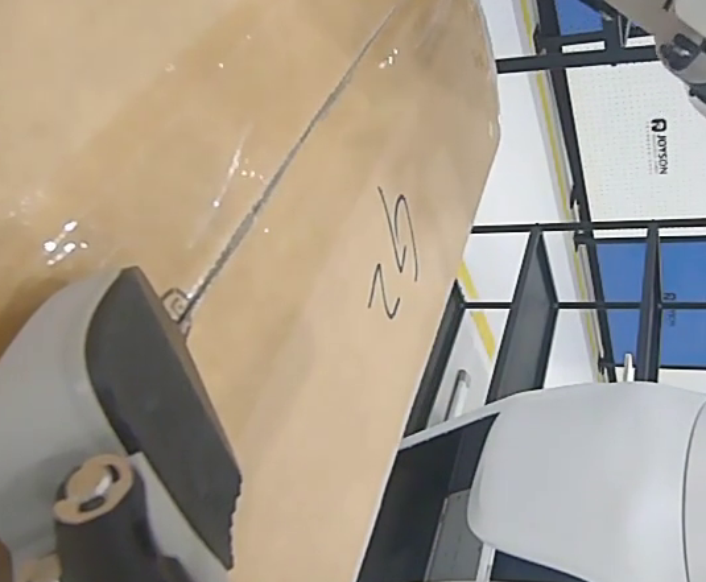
- closer: point <11, 213> or point <408, 194>: point <11, 213>
- point <590, 578> distance to camera: 45.5 cm
- which farther point <164, 269> vs point <87, 488>: point <164, 269>
- range to point <236, 395>: 15.3 cm
- depth of point <211, 255>: 14.5 cm
